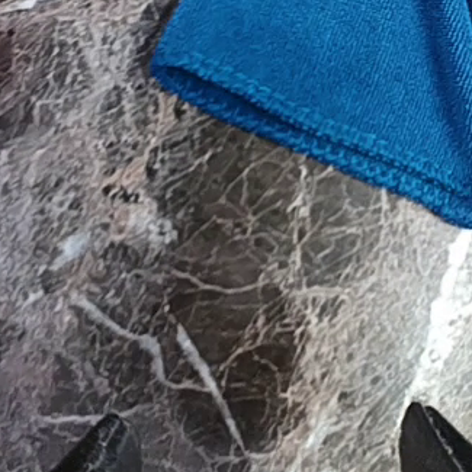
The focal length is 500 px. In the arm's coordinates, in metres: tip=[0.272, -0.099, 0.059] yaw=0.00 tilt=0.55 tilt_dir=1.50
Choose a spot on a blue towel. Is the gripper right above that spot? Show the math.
Blue towel: at (379, 18)
Going straight down, the gripper lands at: (263, 375)
Error right in the image ≈ 0.039 m
Error up in the image ≈ 0.109 m
Image right, in the arm's axes = (cos(yaw), sin(yaw)) = (cos(0.00), sin(0.00)) = (1.000, 0.000)
Image up, in the arm's axes = (-sin(yaw), cos(yaw)) = (0.000, 1.000)
Move = error right · image right + error up · image up = 0.039 · (1.000, 0.000) + 0.109 · (0.000, 1.000) = (0.039, 0.109) m
Target = tip + move = (0.272, -0.099) + (0.039, 0.109) = (0.311, 0.010) m
Length of the move = √(0.039² + 0.109²) = 0.116 m
Lined up (within 0.02 m)? 0.116 ≥ 0.02, so no
